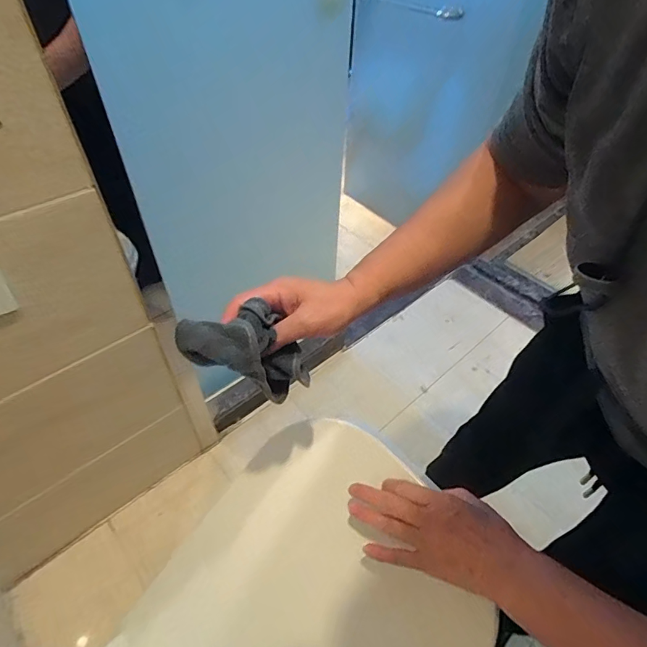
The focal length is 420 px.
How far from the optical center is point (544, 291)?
166.8 centimetres

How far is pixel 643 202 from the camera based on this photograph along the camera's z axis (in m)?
0.222

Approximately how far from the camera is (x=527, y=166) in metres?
0.385

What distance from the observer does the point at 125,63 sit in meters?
0.615

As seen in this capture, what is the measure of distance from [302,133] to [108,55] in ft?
2.044

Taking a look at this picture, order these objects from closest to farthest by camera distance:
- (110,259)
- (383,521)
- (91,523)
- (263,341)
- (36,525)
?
(263,341)
(383,521)
(110,259)
(36,525)
(91,523)

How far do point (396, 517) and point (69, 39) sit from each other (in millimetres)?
1073

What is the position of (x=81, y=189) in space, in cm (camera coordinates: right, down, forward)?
(-34.8, -19.3, 60.8)

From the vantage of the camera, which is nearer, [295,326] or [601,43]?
[601,43]

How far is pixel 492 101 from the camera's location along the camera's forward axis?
1.607 meters

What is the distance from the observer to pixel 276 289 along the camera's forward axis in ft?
1.303

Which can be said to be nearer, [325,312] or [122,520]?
[325,312]

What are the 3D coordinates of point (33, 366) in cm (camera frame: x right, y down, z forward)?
(-49.2, 7.3, 71.6)

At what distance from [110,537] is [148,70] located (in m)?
1.055

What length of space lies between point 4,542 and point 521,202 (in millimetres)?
1186

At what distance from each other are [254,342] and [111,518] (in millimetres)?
1025

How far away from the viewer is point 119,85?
0.651 meters

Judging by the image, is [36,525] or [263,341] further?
[36,525]

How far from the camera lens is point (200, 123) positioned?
85.9 cm

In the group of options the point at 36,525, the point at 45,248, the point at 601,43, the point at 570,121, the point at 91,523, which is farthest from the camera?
the point at 91,523

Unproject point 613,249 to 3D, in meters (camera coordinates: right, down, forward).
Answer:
(0.173, -0.044, 0.252)

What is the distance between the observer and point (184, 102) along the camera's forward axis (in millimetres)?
780

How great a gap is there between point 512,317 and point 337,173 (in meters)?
0.866
